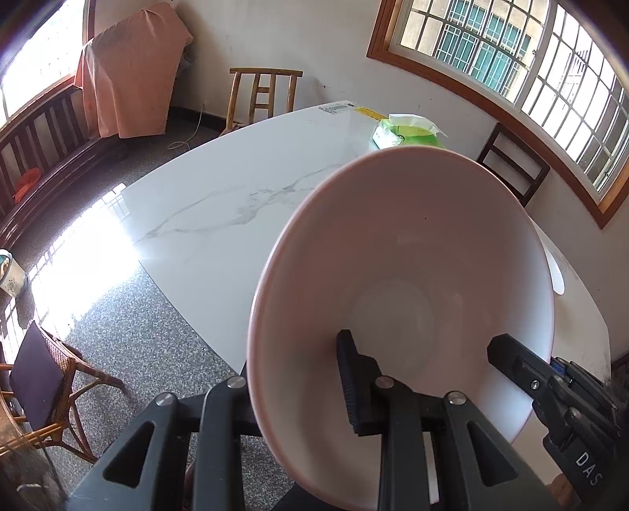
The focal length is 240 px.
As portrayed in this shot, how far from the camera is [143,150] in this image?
143.6 centimetres

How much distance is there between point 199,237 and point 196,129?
2048 mm

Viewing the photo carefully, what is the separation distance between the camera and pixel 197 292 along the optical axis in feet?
0.702

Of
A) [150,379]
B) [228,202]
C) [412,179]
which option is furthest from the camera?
[150,379]

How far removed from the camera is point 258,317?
0.208 feet

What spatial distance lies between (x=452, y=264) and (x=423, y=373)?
2.76 inches

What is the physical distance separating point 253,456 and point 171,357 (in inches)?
18.89

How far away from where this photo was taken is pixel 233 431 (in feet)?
0.180

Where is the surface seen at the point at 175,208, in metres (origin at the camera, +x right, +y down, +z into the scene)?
(-0.173, -0.082, 0.267)

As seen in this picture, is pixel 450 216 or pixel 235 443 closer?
pixel 235 443

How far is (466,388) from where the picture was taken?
4.49 inches

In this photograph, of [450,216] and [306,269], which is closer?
[306,269]

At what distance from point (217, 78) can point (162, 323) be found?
1.745 meters

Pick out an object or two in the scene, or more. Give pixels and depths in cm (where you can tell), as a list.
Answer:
- large pink bowl (413,252): 12.6 cm
- orange cloth (130,71)
- white marble table (236,189): 29.9 cm

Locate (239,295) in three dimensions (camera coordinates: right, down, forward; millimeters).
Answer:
(-67, 22, 220)

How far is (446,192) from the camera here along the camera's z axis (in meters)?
0.099

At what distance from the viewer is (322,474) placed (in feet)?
0.202

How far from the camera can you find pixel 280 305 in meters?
0.072
